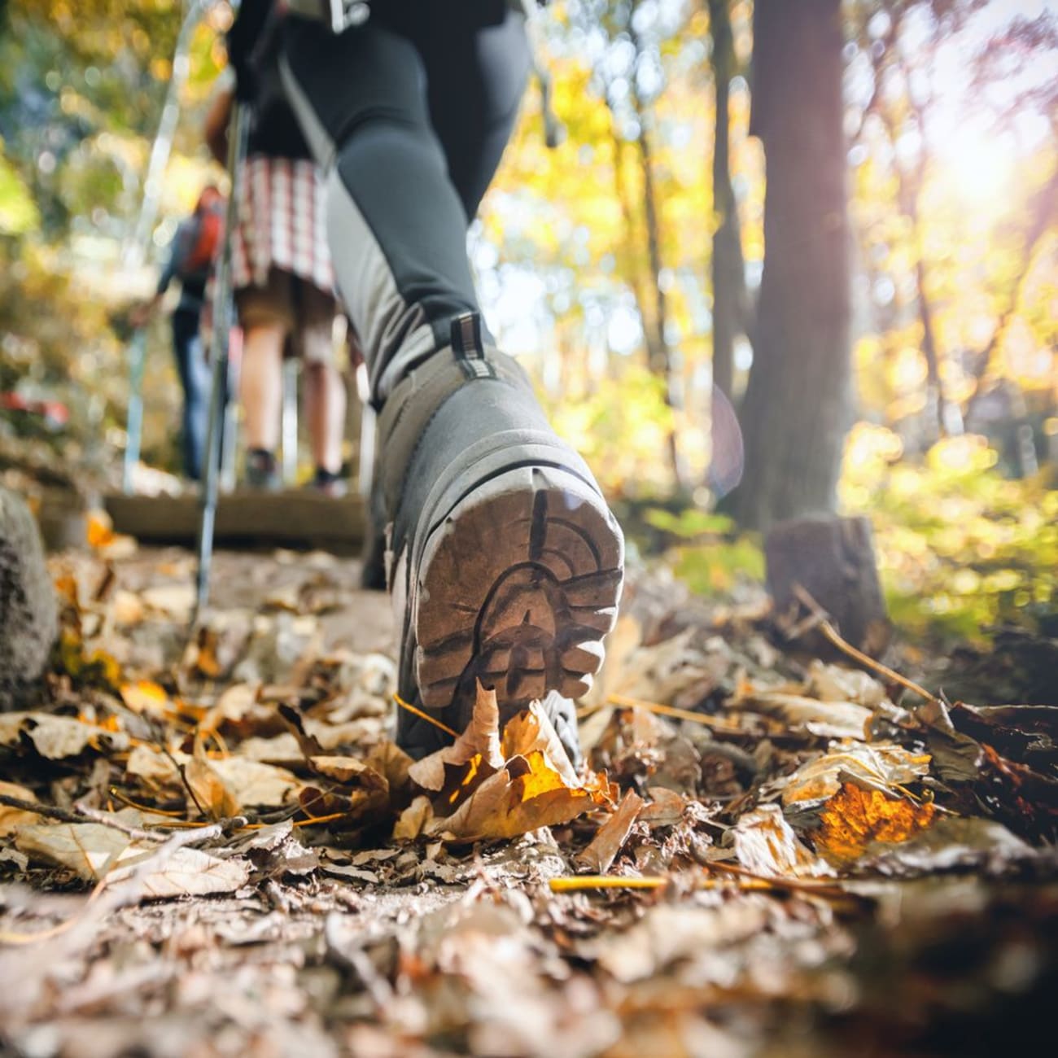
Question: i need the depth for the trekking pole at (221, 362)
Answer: Roughly 165 cm.

